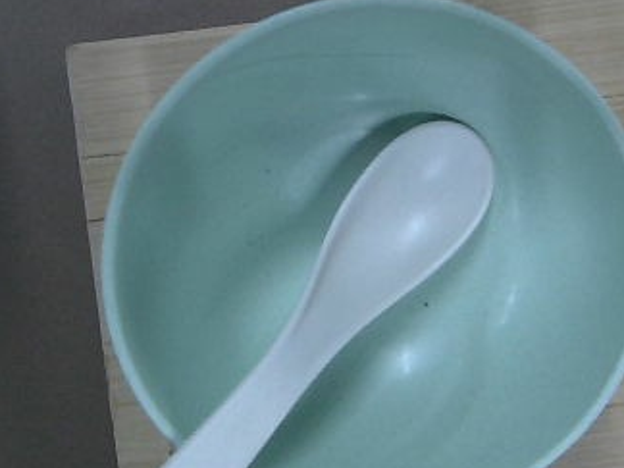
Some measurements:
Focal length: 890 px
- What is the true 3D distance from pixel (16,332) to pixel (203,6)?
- 0.14 metres
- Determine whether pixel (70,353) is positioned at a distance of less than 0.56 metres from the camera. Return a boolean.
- true
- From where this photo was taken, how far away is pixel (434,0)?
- 0.20 metres
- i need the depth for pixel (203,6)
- 0.33 metres
